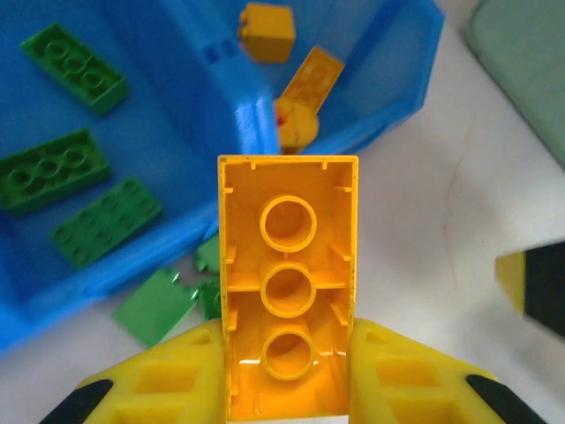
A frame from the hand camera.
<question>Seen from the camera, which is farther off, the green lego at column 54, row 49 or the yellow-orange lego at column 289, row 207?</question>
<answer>the green lego</answer>
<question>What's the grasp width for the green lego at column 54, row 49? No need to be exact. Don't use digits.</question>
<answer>three centimetres</answer>
